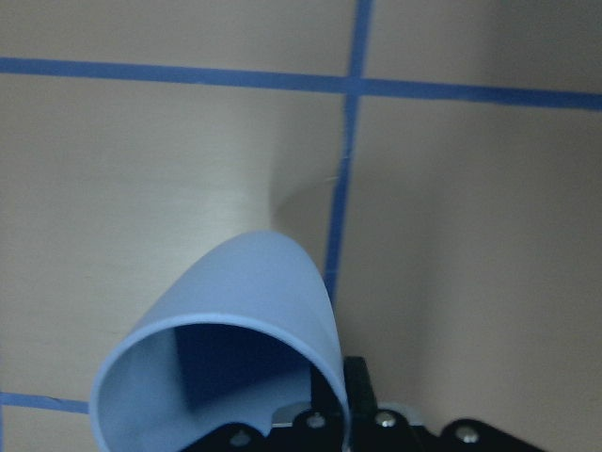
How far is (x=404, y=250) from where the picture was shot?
0.283 m

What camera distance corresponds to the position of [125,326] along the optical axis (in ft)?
1.003

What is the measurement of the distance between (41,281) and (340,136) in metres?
0.228

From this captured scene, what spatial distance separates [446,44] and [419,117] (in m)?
0.044

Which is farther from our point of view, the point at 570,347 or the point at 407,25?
the point at 570,347

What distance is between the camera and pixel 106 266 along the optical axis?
29.9 cm

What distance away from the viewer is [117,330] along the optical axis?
30.7 cm

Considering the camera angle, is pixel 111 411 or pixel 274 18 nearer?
pixel 111 411

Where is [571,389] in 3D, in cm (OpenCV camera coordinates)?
(18.0, 10.8, 29.2)

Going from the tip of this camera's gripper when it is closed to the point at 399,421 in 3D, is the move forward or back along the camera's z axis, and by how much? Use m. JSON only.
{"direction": "back", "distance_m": 0.047}

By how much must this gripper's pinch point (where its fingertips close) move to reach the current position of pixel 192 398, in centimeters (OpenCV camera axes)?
(-5.8, 1.2, 1.7)

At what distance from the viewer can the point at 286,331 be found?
12.7cm

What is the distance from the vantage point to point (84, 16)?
0.890 ft

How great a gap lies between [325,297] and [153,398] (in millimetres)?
79

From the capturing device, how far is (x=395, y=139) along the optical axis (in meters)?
0.270

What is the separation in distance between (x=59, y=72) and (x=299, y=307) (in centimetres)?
23.7

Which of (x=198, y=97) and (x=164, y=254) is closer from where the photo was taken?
(x=198, y=97)

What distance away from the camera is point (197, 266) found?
0.558 feet

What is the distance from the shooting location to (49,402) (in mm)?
321

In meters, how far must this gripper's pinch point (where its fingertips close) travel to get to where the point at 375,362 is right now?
0.146

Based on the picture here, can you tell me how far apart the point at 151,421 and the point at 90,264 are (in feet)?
0.575

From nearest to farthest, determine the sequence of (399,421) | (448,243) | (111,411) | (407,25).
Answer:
1. (399,421)
2. (111,411)
3. (407,25)
4. (448,243)

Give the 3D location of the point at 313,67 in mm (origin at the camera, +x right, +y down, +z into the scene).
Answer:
(6, -98, 267)

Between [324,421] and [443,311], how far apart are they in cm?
19.6

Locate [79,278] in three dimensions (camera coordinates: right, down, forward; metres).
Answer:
(-0.155, 0.035, 0.302)

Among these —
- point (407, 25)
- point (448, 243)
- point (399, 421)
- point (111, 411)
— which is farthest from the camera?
point (448, 243)

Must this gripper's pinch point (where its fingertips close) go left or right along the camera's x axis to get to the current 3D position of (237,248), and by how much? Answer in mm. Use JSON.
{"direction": "left", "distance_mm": 42}
